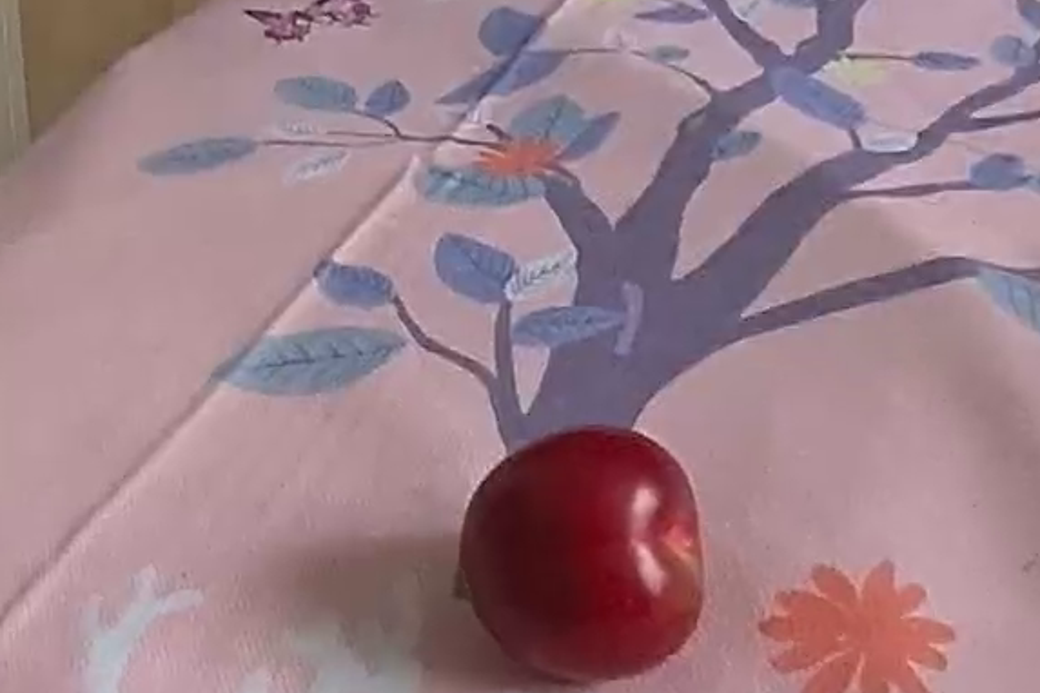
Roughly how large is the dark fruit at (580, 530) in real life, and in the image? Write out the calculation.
Real size ≈ 3.9 cm
Opposite edges: (580, 430), (580, 681)
Apparent size = 681 - 430 = 251 px
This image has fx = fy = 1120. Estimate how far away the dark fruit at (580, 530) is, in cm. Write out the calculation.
Distance = focal length * real size / apparent size = 1120 * 3.9 / 251 = 17.4 cm
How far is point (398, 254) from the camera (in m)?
0.29
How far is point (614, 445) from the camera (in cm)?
17.8
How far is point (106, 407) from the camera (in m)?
0.24
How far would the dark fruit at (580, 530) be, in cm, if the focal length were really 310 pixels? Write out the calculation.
Distance = focal length * real size / apparent size = 310 * 3.9 / 251 = 4.8 cm
